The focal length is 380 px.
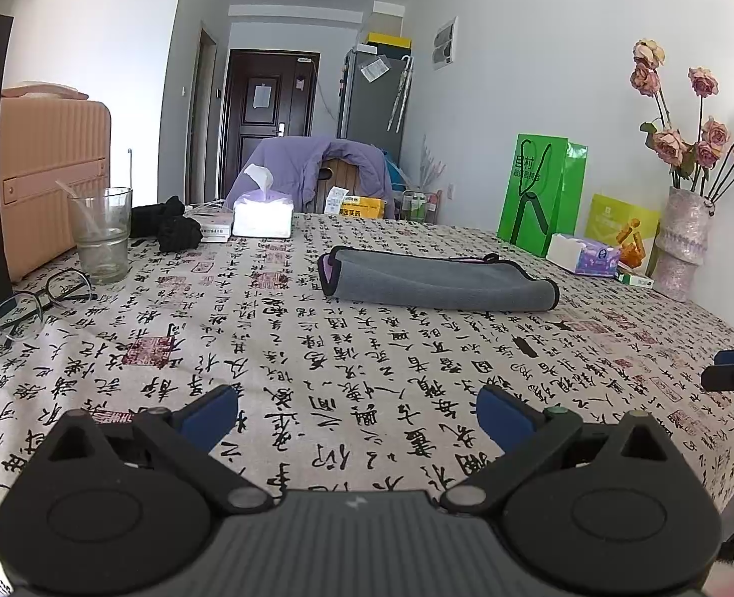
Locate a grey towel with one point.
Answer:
(440, 282)

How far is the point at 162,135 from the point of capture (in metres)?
2.392

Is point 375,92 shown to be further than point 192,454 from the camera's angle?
Yes

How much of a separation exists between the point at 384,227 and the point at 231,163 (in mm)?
4401

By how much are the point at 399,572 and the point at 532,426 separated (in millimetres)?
66

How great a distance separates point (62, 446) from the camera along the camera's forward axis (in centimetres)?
6.2

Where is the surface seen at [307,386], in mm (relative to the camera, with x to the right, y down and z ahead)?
(-43, 64, 264)

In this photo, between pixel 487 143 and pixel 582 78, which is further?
pixel 487 143

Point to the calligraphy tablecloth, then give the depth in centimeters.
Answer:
[309, 363], 29.5 centimeters

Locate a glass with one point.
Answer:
(101, 235)

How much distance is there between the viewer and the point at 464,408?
0.262 m

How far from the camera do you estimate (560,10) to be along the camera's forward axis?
38.87 inches

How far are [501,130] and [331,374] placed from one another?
1.688m

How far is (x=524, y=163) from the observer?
794mm

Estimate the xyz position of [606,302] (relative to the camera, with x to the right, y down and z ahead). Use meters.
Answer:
(0.405, 0.007, 0.540)

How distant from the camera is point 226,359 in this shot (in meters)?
0.274

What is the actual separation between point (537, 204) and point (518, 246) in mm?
115

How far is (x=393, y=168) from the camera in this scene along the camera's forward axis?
8.657ft

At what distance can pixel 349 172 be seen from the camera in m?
1.230

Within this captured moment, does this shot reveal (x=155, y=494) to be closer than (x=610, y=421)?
Yes
